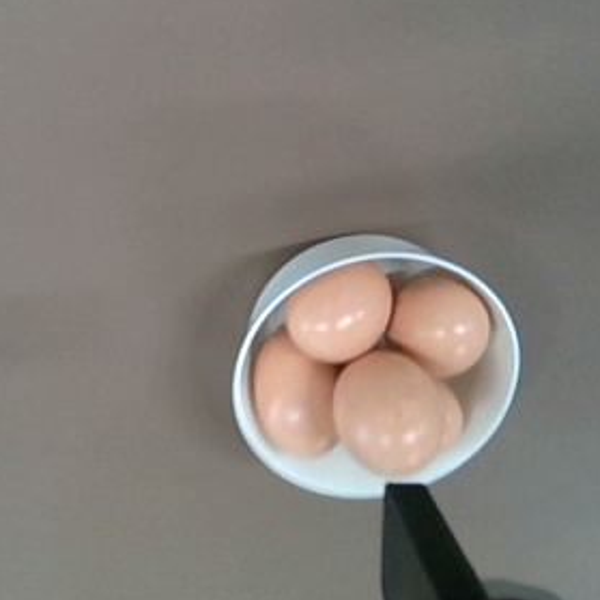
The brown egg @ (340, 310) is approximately 45 mm in width.
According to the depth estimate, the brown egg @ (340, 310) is 325 mm from the camera.
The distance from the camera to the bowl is 354 mm.
